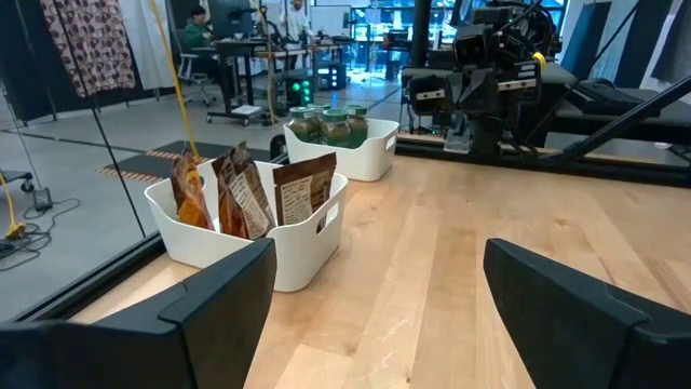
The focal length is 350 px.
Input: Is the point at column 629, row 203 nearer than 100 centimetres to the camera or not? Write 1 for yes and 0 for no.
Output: 1
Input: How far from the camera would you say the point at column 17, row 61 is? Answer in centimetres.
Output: 399.8 centimetres
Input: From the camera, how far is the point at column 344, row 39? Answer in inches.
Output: 186.2 inches
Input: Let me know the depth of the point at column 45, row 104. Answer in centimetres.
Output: 436.3 centimetres
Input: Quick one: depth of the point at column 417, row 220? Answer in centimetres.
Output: 49.0 centimetres
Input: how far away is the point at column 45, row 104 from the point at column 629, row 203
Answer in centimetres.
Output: 583.7 centimetres
